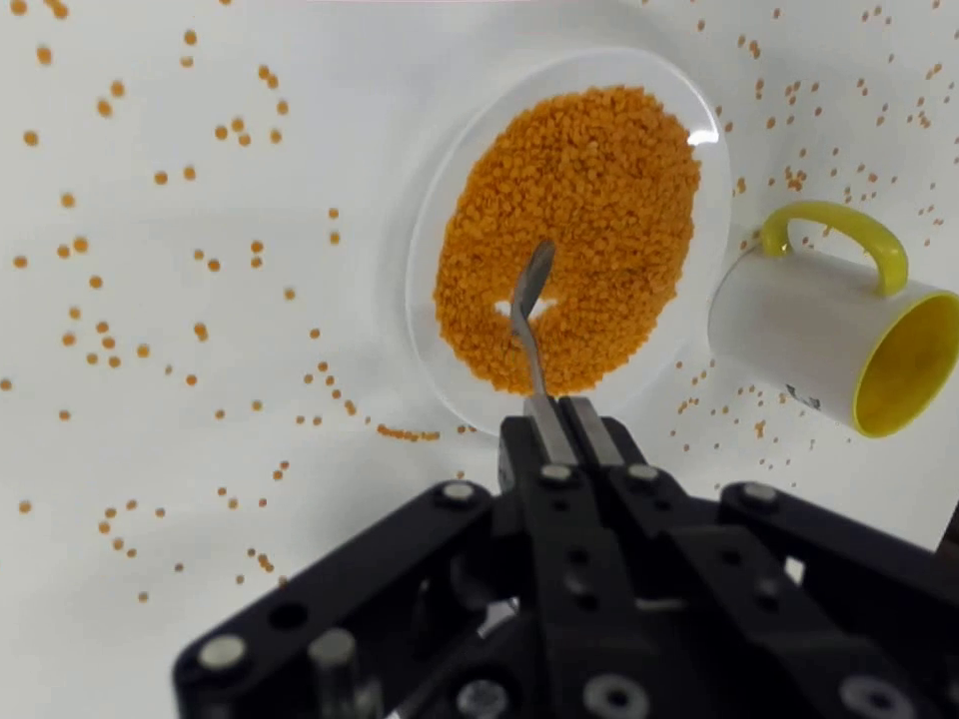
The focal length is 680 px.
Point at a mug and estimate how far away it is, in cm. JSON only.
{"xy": [845, 336], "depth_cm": 33.5}
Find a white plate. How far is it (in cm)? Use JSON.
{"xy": [609, 66], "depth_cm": 29.2}
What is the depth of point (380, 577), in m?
0.098
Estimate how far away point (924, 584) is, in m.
0.097
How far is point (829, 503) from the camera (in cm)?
56.9
